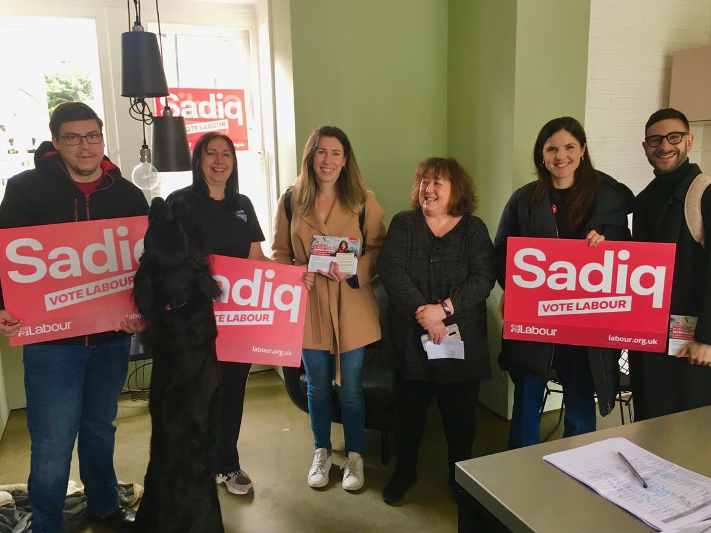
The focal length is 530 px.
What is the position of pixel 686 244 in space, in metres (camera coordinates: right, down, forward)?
(1.15, -0.08, 1.84)

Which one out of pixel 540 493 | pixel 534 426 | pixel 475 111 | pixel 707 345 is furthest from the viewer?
pixel 475 111

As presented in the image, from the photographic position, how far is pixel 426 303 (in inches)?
83.7

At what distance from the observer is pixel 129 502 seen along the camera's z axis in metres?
2.31

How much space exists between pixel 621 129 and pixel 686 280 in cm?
168

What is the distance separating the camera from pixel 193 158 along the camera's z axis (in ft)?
6.90

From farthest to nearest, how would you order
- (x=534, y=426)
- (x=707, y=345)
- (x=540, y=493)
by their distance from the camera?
1. (x=534, y=426)
2. (x=707, y=345)
3. (x=540, y=493)

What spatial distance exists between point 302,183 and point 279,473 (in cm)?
142

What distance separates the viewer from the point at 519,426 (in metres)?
2.16

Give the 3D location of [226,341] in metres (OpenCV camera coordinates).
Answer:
(-0.50, 0.29, 2.06)

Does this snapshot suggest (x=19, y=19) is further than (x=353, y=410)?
Yes

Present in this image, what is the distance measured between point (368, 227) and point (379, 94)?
4.14ft

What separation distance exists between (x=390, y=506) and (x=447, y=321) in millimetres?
865

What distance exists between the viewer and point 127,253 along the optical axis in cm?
187

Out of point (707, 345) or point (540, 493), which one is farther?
point (707, 345)

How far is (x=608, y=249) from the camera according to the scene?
1885 millimetres

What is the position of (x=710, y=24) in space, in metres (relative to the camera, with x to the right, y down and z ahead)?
(2.25, -1.54, 3.35)

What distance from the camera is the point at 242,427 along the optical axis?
3.09 meters

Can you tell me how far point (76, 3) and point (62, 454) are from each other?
270cm

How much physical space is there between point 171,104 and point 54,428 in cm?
236

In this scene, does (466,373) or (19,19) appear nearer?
(466,373)

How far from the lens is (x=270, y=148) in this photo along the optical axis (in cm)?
356

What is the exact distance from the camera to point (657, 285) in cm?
184
